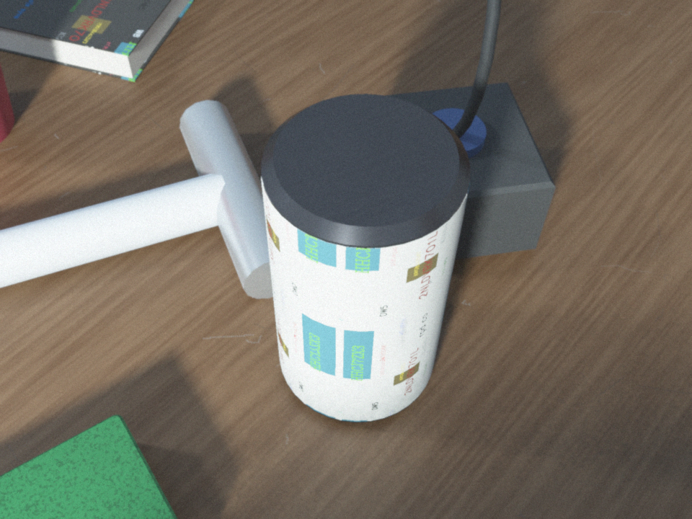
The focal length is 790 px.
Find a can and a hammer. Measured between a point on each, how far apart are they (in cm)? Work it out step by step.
Can: pixel (362, 249), depth ≈ 23.1 cm
Hammer: pixel (160, 213), depth ≈ 36.2 cm
Offset in the image plane ≈ 9.1 cm
Depth offset = 36.2 - 23.1 = 13.1 cm
Total distance = √(offset in the image plane² + depth offset²) = √(9.1² + 13.1²) = 16.0 cm
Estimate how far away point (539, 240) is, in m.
0.39
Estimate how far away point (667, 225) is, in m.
0.39
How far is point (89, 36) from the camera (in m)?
0.45
